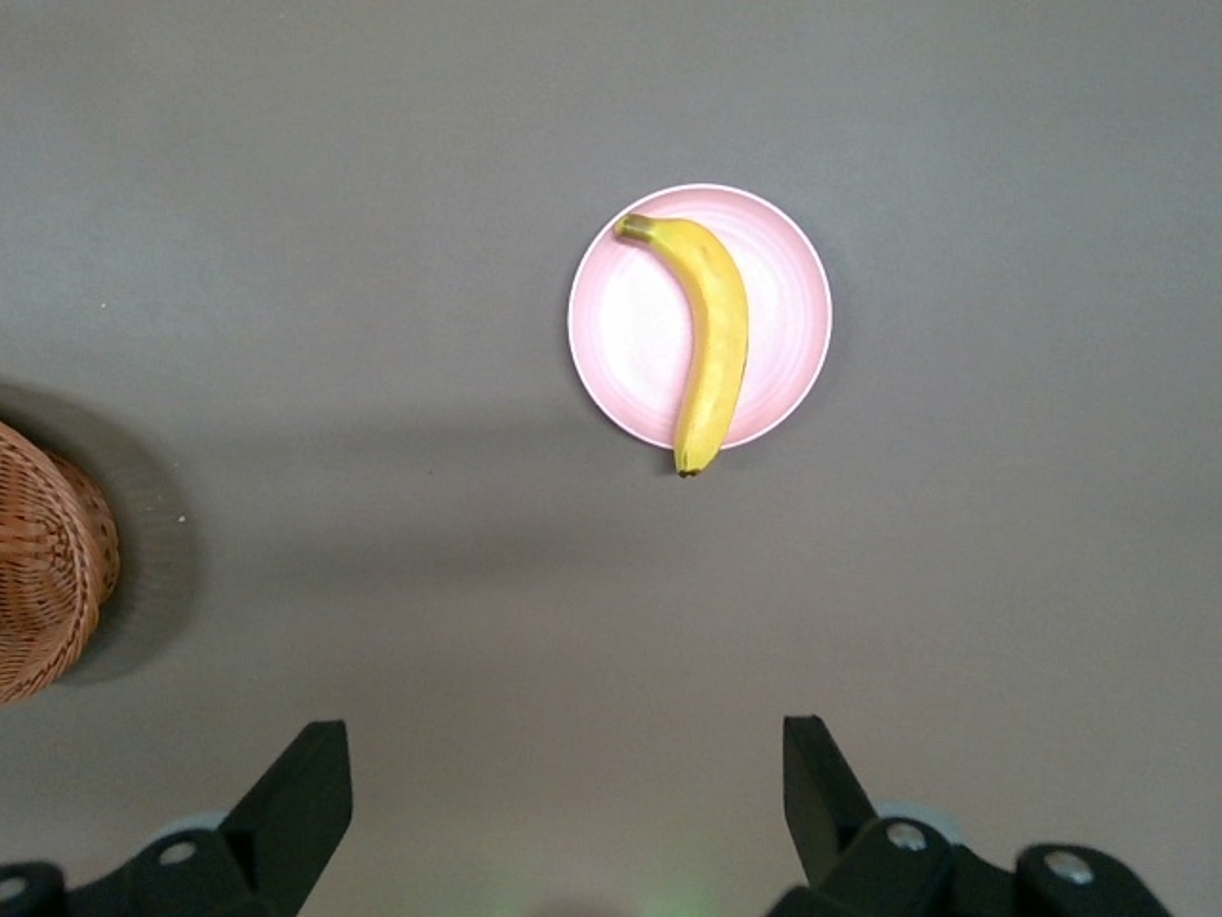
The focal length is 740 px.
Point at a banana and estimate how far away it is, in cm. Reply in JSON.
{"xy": [684, 247], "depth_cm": 53.0}
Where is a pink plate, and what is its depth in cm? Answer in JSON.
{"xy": [631, 319], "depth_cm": 57.0}
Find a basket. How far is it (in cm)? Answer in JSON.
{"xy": [58, 524], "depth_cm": 59.7}
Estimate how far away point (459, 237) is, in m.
0.570
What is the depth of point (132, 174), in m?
0.564
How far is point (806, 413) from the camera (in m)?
0.591
